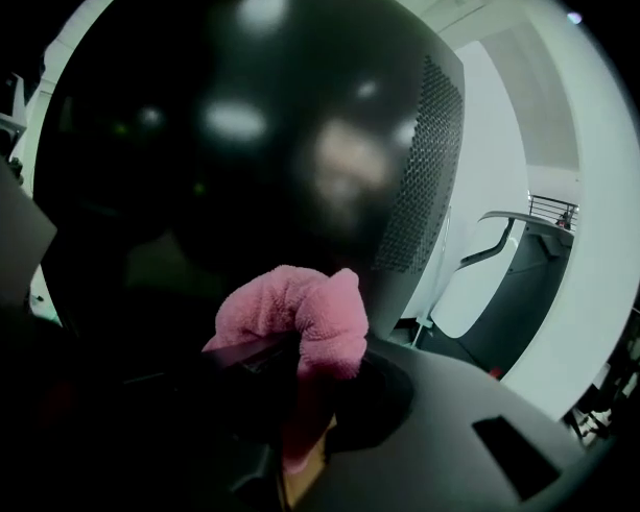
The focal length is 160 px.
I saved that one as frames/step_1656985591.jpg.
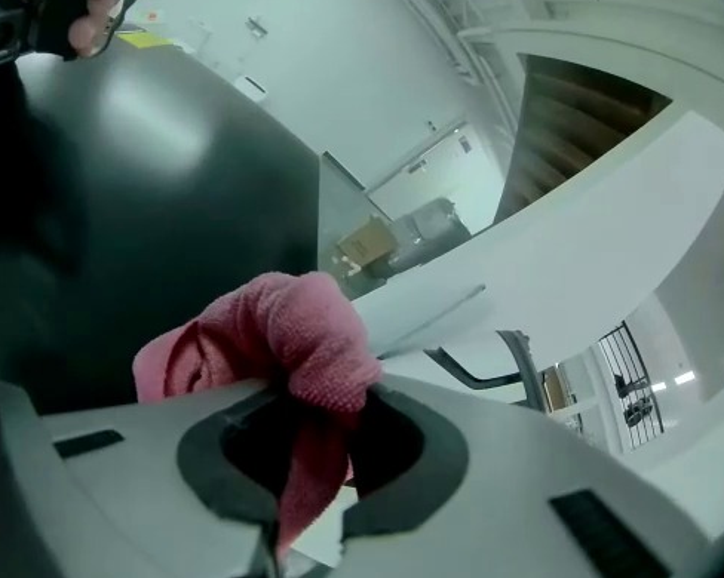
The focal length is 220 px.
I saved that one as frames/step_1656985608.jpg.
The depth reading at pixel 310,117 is 99.4 inches.
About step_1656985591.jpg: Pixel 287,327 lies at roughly 3.7 inches from the camera.
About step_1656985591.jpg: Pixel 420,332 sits 38.4 inches from the camera.
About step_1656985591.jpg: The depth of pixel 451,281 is 35.2 inches.
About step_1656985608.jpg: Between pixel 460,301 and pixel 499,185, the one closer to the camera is pixel 460,301.
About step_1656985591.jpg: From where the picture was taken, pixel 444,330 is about 31.8 inches away.
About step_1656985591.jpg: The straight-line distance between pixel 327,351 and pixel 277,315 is 1.6 inches.
